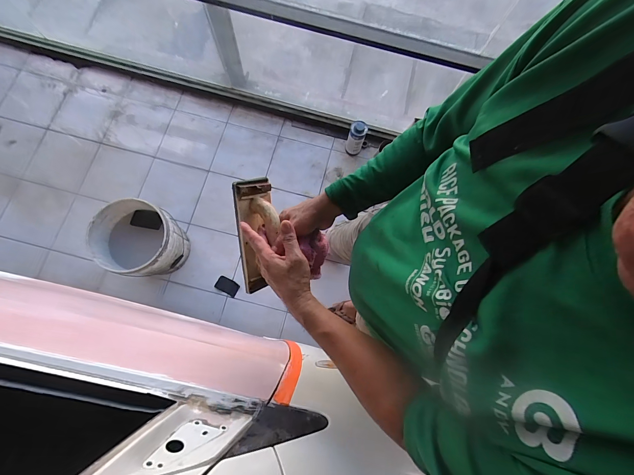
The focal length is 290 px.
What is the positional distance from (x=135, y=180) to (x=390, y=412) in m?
1.69

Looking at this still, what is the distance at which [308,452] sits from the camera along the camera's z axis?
0.44m

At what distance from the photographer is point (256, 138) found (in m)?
1.65

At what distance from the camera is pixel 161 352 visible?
1.880 feet

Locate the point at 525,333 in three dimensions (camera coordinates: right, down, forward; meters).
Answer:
(0.141, 0.065, 0.198)

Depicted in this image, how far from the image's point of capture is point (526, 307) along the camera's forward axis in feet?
0.65

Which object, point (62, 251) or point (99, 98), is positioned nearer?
point (62, 251)

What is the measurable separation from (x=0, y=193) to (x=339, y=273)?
73.21 inches

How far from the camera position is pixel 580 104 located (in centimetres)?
19.2

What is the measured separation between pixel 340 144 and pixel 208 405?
1.44 meters

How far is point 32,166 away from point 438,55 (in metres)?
2.04

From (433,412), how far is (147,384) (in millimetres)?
457

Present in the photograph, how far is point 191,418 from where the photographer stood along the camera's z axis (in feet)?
1.55

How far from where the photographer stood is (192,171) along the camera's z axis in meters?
1.58

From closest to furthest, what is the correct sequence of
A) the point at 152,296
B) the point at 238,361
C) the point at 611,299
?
the point at 611,299 < the point at 238,361 < the point at 152,296

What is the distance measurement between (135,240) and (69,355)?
0.89 meters

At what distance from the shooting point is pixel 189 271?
1.47 meters

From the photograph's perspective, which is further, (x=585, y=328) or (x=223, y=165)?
(x=223, y=165)

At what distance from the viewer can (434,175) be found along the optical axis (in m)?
0.32

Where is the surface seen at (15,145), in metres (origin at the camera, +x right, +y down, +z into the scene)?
(-1.683, -0.514, 1.628)

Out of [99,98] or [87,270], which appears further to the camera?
[99,98]

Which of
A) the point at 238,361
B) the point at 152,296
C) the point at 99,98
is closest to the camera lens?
the point at 238,361

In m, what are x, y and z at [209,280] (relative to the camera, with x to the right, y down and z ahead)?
(-0.544, 0.216, 1.475)
